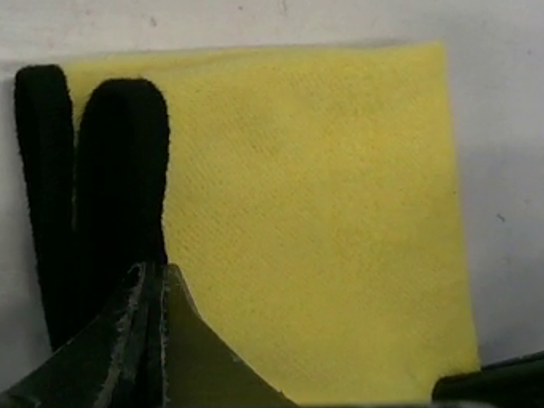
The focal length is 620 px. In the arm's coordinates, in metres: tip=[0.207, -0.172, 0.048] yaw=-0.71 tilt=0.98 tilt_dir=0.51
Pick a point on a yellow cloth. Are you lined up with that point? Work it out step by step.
Yellow cloth: at (315, 220)
Going straight down, the gripper lands at: (108, 262)
Error right in the picture ≈ 0.072 m
Error up in the picture ≈ 0.012 m
Picture right, in the arm's axes = (cos(yaw), sin(yaw)) = (cos(-0.71), sin(-0.71)) = (0.758, -0.652)
Picture up, in the arm's axes = (-sin(yaw), cos(yaw)) = (0.652, 0.758)
Move = error right * picture right + error up * picture up = 0.072 * (0.758, -0.652) + 0.012 * (0.652, 0.758) = (0.062, -0.038) m
Target = tip + move = (0.207, -0.172) + (0.062, -0.038) = (0.269, -0.210) m
Distance to move = sqrt(0.062^2 + (-0.038)^2) = 0.073 m
Lined up (within 0.02 m)? 0.073 >= 0.02, so no
